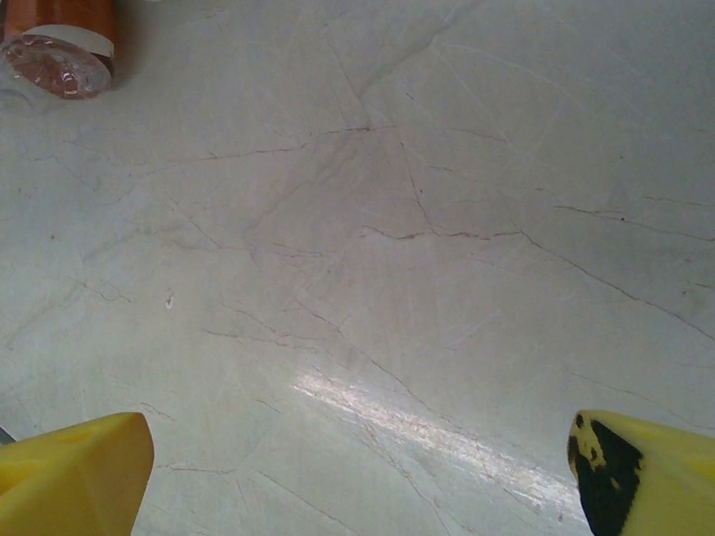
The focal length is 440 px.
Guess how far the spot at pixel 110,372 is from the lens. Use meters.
0.296 m.
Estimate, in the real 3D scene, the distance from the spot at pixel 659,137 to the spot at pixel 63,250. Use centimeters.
36.3 cm.
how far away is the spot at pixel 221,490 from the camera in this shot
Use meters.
0.249 m.
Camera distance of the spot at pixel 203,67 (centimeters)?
24.9 cm.
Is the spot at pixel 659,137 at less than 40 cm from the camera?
Yes.
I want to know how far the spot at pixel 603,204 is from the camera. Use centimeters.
15.7 cm.
